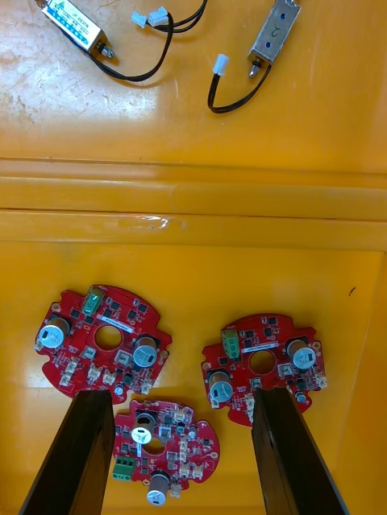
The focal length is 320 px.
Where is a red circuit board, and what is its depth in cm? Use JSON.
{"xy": [131, 315], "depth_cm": 22.6}
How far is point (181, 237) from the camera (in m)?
0.150
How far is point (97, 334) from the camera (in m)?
0.232
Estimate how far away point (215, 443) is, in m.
0.250
